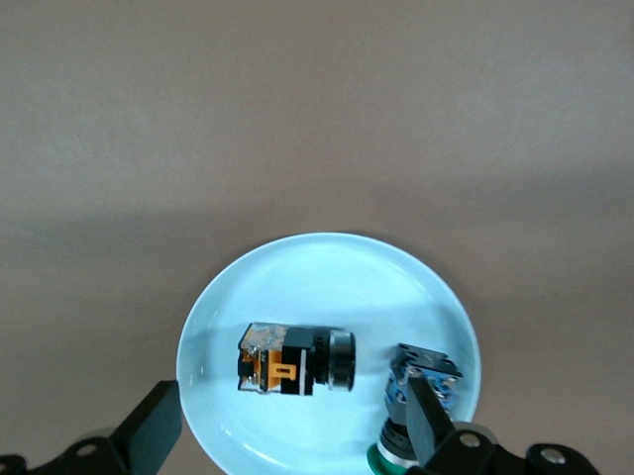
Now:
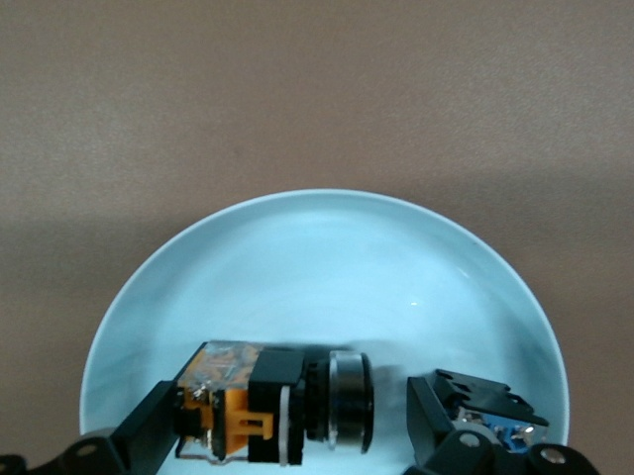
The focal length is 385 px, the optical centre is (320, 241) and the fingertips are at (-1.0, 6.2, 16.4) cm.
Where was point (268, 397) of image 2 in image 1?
[293, 355]
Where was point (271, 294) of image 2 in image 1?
[293, 293]
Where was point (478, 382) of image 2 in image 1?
[425, 351]
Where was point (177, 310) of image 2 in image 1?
[234, 303]
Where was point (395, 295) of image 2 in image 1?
[372, 295]
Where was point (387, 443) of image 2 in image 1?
[363, 385]
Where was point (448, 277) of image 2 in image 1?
[406, 284]
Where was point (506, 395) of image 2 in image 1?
[442, 360]
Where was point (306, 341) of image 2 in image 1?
[315, 324]
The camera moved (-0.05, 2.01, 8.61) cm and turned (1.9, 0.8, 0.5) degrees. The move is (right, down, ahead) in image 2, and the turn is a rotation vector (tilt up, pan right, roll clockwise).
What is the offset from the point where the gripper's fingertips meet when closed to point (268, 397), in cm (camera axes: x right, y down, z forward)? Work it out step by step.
Match in image 1: (293, 355)
Lens distortion: small
Without the rotation = (293, 355) rotated by (-1.9, -0.8, -0.5) degrees = (288, 369)
Shift in y = 369 - 397 = -28 px
Pixels from centre = 369 - 241 = 128 px
Depth = (focal length · move down - pixels from centre · move ahead) / shift = (385 · 2.01 - 128 · 8.61) / (-28) = (773.85 - 1102.08) / (-28) = -328.23 / (-28) = 11.7 cm
Right of the camera = (x - centre x) · depth / focal length = (268 - 320) · 11.7 / 385 = -1.6 cm
Down from the camera = (y - centre y) · depth / focal length = (397 - 241) · 11.7 / 385 = 4.7 cm
From the fingertips = (right, down, depth) - fingertips = (-1.6, 4.7, 11.7) - (-1.0, 6.2, 16.4) = (-0.6, -1.5, -4.7) cm
Would the fingertips close on that exact spot? no
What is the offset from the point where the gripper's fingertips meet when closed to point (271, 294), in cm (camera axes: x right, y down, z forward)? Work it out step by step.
Match in image 1: (293, 293)
Lens distortion: small
Without the rotation = (293, 293) rotated by (-1.9, -0.8, -0.5) degrees = (288, 306)
Shift in x = 288 - 271 = 17 px
Pixels from centre = 288 - 320 = -32 px
Depth = (focal length · move right - pixels from centre · move ahead) / shift = (385 · (-0.05) - (-32) · 8.61) / 17 = (-19.25 - (-275.52)) / 17 = 256.27 / 17 = 15.1 cm
Right of the camera = (x - centre x) · depth / focal length = (271 - 320) · 15.1 / 385 = -1.9 cm
Down from the camera = (y - centre y) · depth / focal length = (294 - 241) · 15.1 / 385 = 2.1 cm
From the fingertips = (right, down, depth) - fingertips = (-1.9, 2.1, 15.1) - (-1.0, 6.2, 16.4) = (-0.9, -4.1, -1.3) cm
Would the fingertips close on that exact spot? no
